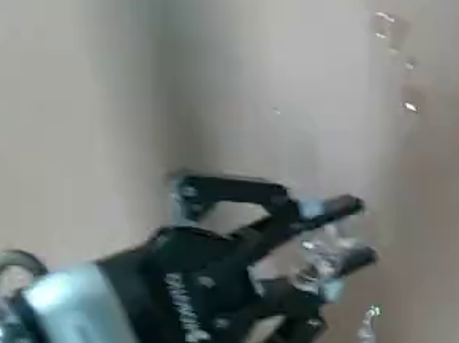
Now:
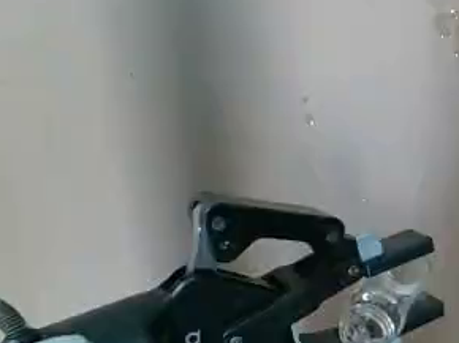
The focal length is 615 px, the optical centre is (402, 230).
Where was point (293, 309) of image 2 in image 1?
[249, 254]
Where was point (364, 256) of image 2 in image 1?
[308, 215]
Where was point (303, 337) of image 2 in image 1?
[261, 280]
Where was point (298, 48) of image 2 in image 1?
[260, 46]
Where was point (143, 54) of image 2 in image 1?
[126, 55]
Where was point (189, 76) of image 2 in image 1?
[167, 73]
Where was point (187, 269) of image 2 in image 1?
[167, 227]
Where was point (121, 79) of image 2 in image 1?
[107, 77]
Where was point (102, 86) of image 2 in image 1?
[91, 83]
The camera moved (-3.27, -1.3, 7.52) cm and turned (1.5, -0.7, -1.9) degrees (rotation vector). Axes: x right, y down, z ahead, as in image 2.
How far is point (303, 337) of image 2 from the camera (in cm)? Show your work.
Same point in image 1: (261, 280)
Lens distortion: small
Without the rotation = (261, 280) rotated by (-1.5, 0.7, 1.9) degrees = (267, 292)
Parallax in y = 292 - 337 = -45 px
Pixels from centre = 292 - 230 = 62 px
Depth = (focal length * move down - pixels from centre * move ahead) / parallax = (615 * (-1.3) - 62 * 7.52) / (-45) = (-799.5 - 466.24) / (-45) = -1265.74 / (-45) = 28.1 cm
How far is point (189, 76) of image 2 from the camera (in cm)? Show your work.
Same point in image 1: (167, 73)
Lens distortion: small
Without the rotation = (167, 73) rotated by (-1.5, 0.7, 1.9) degrees = (182, 83)
Parallax in x = 182 - 189 = -7 px, too small to triangulate
Estimated depth ≈ 48.0 cm
